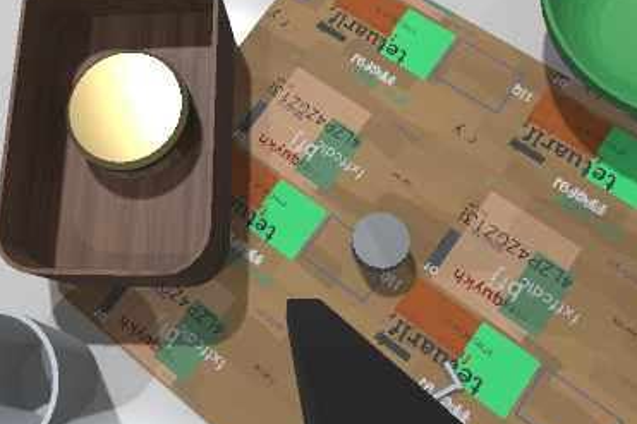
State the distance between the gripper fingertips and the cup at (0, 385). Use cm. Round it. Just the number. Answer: 33
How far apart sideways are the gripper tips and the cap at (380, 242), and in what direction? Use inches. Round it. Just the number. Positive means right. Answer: +5
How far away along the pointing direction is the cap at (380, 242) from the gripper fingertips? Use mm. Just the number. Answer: 247
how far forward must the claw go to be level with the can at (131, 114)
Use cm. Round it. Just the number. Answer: 31
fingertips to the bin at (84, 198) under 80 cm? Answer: Yes.
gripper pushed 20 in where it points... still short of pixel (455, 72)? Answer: No.
